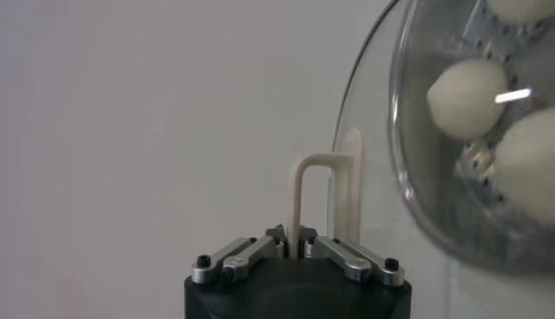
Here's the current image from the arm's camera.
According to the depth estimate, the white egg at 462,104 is 25.0 centimetres from the camera.
